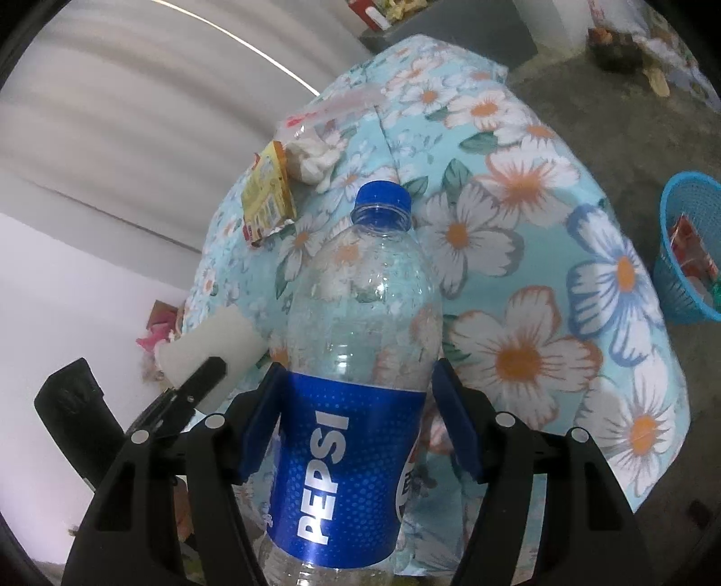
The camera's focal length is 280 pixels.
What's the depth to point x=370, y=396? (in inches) Approximately 3.5 inches.
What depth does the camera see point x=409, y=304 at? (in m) Depth: 0.101 metres.
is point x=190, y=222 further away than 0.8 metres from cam Yes
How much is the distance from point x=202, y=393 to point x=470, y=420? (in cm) The distance is about 18.4 centimetres.
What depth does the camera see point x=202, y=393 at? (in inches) Depth: 6.9 inches.
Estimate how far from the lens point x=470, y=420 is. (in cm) Looks like 7.5 centimetres.
